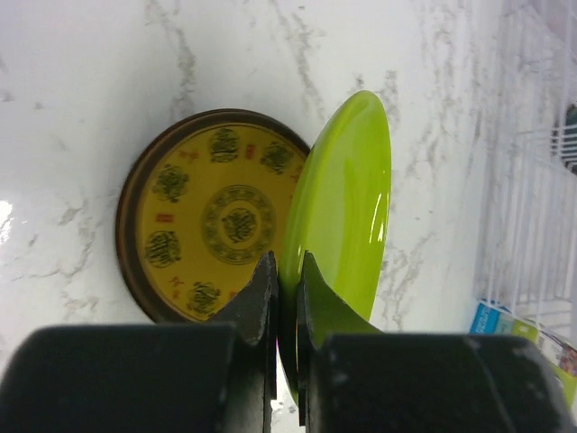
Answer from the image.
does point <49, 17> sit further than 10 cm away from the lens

yes

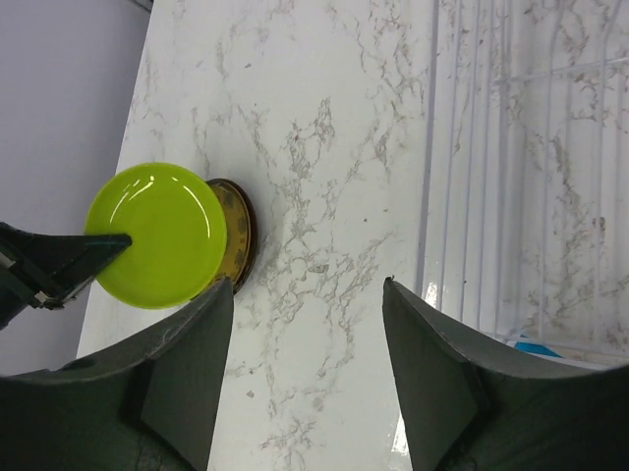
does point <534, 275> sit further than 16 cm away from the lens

yes

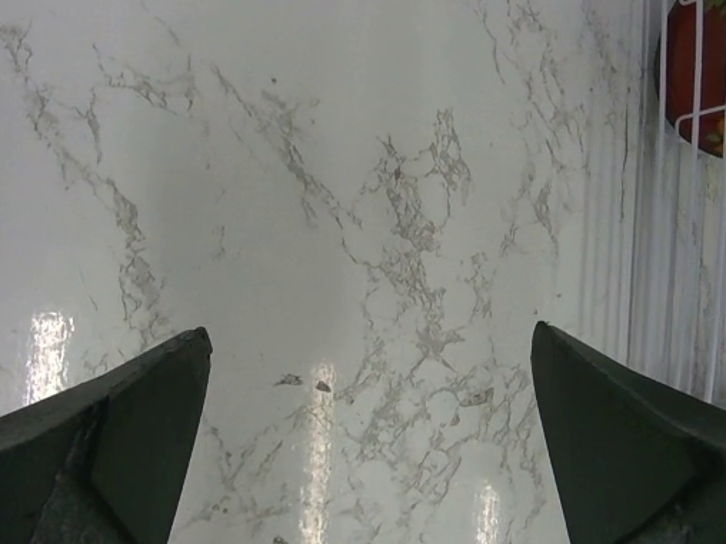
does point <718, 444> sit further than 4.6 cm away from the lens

yes

